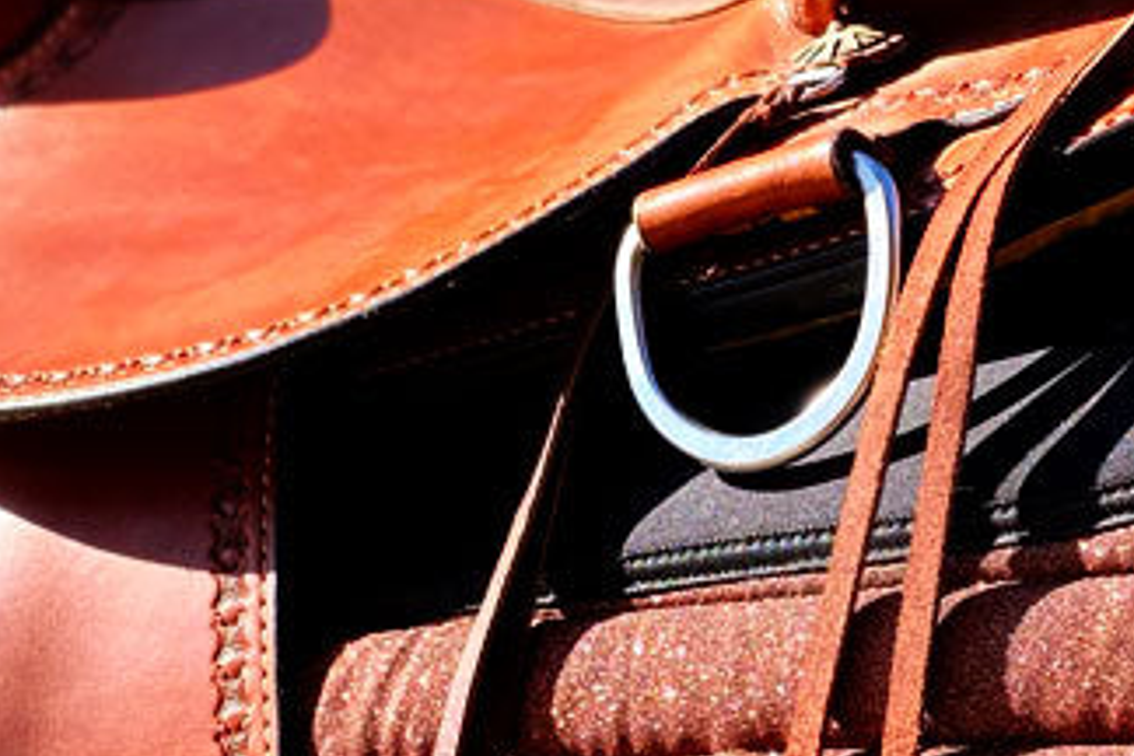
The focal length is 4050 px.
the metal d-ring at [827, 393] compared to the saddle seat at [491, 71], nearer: metal d-ring
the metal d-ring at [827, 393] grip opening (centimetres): 7.4
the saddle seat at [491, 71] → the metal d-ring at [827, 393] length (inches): 9.2
